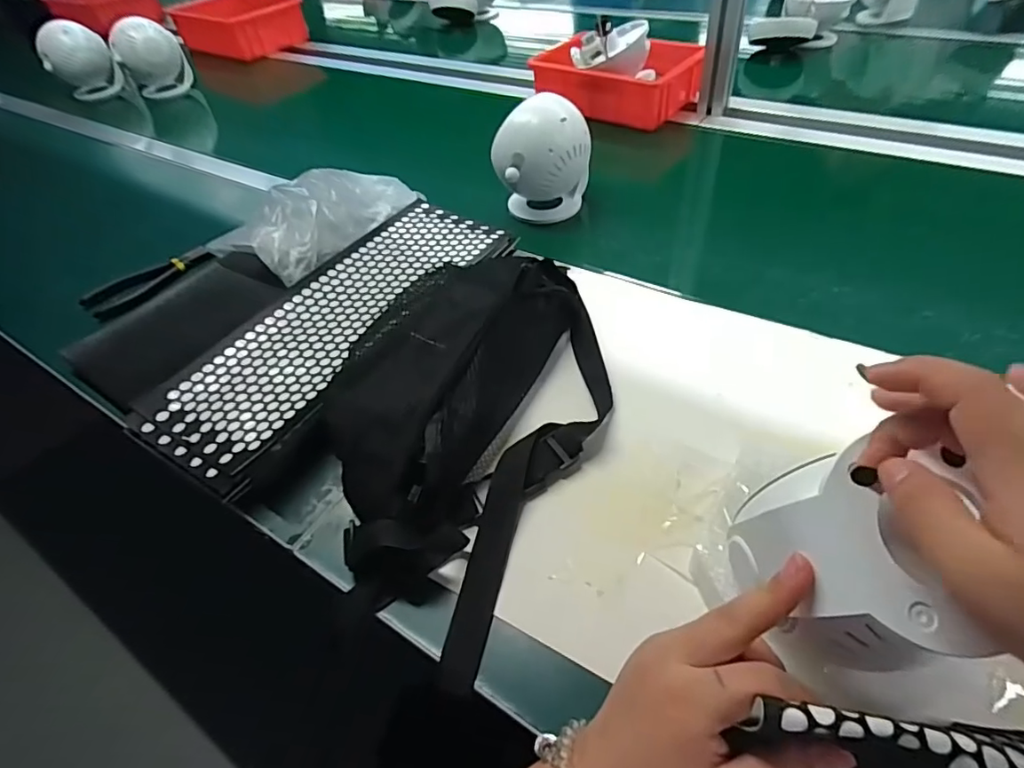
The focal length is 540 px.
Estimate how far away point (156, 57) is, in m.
0.992
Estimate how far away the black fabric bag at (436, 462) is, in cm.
41.9
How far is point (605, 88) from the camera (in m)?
0.812
